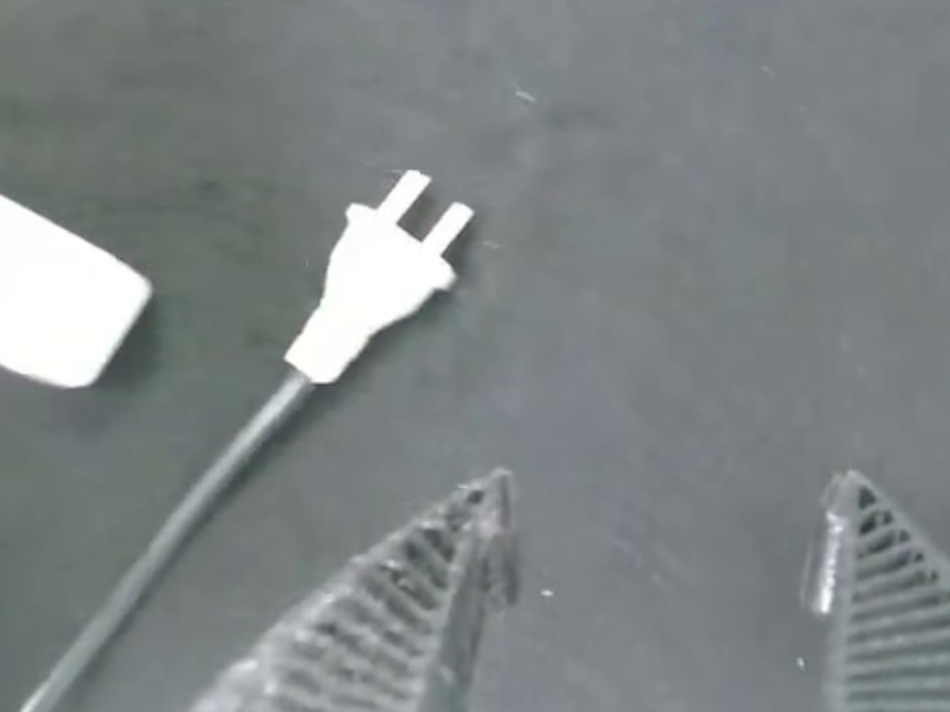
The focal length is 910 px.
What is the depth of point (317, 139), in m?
0.22
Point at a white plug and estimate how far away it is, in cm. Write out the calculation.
Pixel: (385, 273)
Opposite edges: (330, 261), (422, 301)
Apparent span = √((422 − 330)² + (301 − 261)²) = 100 px
Physical span ≈ 2.4 cm
Depth = focal length × physical span ÷ apparent span = 910 × 2.4 ÷ 100 = 21.8 cm
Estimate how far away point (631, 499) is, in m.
0.21
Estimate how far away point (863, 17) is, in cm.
23.1
